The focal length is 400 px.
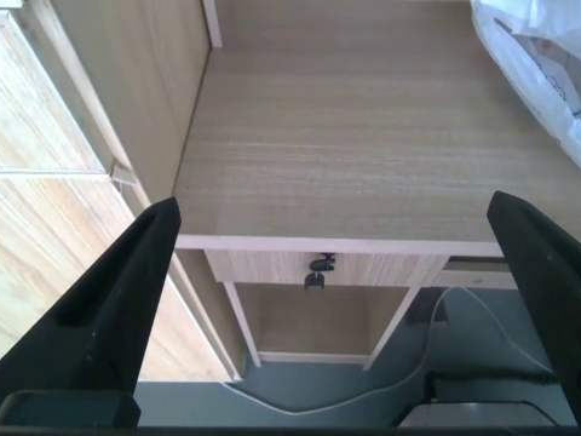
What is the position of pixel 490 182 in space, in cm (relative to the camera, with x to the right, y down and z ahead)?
(21.7, -3.8, 43.9)

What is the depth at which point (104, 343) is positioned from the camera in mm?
81

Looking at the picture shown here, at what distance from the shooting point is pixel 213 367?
0.797 meters

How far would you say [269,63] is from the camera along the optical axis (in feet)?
1.820

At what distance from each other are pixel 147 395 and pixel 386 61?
897 millimetres

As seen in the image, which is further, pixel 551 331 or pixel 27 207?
pixel 27 207

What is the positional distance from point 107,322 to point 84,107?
231mm

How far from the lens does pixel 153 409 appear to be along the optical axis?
942 millimetres

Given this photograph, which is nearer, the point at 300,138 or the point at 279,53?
the point at 300,138

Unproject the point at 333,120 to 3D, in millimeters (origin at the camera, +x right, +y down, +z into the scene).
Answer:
(50, -117, 492)

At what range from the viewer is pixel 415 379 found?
0.967m

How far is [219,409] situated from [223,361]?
235 mm

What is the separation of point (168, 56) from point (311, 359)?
747 millimetres

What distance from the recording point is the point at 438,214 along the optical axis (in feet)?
1.358

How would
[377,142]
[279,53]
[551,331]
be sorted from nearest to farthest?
[551,331] < [377,142] < [279,53]

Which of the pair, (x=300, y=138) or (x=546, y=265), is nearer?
(x=546, y=265)

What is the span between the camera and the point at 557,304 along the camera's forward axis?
0.306 feet

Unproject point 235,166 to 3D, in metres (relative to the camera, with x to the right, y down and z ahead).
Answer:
(-0.063, -0.056, 0.450)

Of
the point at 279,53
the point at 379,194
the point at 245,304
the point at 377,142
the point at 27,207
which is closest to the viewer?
the point at 27,207

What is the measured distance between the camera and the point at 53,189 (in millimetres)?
321

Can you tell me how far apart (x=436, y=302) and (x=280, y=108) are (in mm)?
787

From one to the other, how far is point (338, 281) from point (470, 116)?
26.1cm

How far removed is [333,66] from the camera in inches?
21.81
